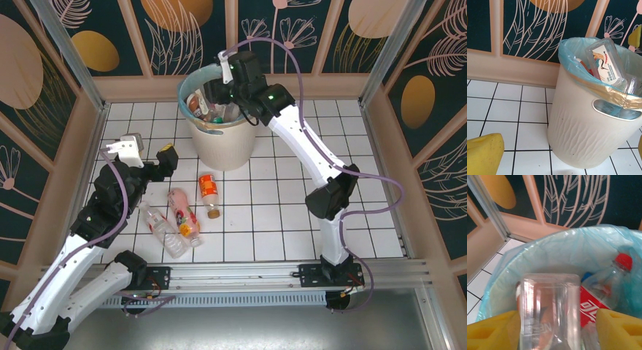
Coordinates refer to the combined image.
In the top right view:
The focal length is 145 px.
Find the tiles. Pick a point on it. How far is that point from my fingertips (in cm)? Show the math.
Where the fingertips would meet: pixel (571, 140), depth ≈ 9.4 cm
Tiles: pixel (507, 109), depth ≈ 50.7 cm
Forward = object depth - fingertip depth = 50.7 - 9.4 = 41.3 cm
Right of the fingertips ≈ -21.8 cm
Down from the fingertips ≈ 4.1 cm
Total distance = √(forward² + right² + down²) = √(41.3² + (-21.8)² + 4.1²) = 46.9 cm
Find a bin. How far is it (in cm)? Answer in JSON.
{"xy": [580, 135], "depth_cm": 31.1}
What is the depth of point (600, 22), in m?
0.557
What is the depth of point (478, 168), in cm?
7.0
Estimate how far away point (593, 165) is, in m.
0.405
